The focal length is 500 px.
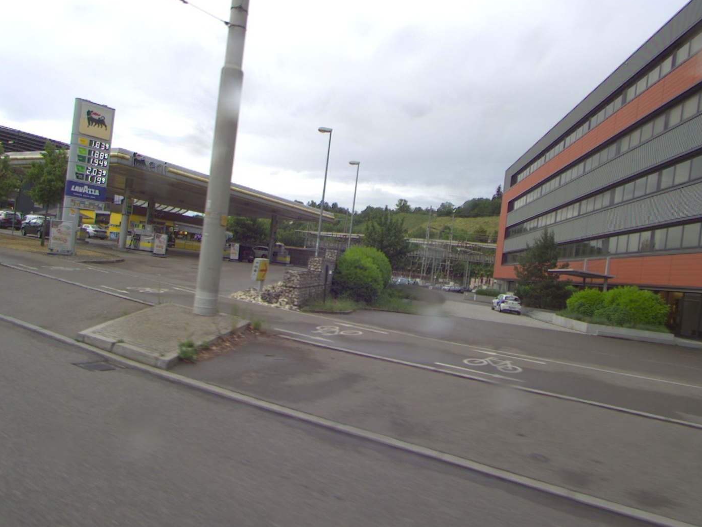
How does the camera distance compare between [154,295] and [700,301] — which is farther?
[700,301]

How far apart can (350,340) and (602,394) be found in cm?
461

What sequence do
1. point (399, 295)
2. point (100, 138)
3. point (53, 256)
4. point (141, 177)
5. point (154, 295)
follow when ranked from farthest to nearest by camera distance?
point (141, 177)
point (399, 295)
point (100, 138)
point (53, 256)
point (154, 295)

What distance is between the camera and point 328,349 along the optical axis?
9019mm

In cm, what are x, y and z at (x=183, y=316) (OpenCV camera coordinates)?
(-334, 101, 991)

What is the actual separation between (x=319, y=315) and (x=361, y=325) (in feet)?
8.46

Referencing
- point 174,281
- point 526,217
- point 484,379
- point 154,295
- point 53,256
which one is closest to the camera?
point 484,379

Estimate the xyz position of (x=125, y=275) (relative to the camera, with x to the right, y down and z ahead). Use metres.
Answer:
(-8.21, 0.44, 18.01)

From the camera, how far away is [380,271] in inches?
1115

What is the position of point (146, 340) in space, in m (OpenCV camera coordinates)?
(-3.12, 1.13, 7.53)

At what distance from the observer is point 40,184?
85.7 ft

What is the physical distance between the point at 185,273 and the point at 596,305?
25.6 meters

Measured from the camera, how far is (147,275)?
1980 cm

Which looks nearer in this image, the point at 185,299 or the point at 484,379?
the point at 484,379

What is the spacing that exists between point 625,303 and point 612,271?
30.9ft

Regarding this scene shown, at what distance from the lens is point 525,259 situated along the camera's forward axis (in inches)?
1740

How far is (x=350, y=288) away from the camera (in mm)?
22725

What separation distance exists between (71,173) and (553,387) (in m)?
22.9

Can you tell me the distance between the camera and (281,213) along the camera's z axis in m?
49.7

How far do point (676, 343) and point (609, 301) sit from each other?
5.58 meters

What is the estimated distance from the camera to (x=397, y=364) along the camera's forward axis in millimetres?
8348

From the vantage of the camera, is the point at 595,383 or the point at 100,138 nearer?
the point at 595,383

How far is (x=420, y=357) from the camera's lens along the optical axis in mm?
9162
